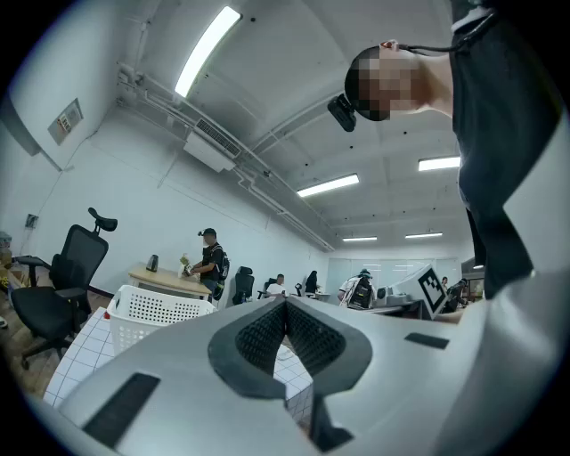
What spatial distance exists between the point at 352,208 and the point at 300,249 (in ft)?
7.789

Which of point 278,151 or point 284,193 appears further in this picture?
point 284,193

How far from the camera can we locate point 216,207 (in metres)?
2.747

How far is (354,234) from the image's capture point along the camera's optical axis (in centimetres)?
543.0

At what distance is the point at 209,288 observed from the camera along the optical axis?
191.0 cm

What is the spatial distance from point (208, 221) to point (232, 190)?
967 mm

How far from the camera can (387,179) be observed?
9.074 ft

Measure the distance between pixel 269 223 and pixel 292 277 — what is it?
6.728ft

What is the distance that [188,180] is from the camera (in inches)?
89.85

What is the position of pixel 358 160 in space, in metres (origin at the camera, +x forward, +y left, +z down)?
(2.554, -1.665, -1.551)

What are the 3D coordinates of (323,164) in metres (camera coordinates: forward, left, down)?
(2.898, -0.951, -1.561)

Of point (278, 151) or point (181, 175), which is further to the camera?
point (278, 151)

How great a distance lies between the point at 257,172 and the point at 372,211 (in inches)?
157.17

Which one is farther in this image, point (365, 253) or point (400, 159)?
point (365, 253)

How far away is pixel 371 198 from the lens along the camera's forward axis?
358.4 cm

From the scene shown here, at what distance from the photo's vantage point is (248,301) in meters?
2.690

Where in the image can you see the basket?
(150, 312)

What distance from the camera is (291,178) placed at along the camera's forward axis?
11.769ft
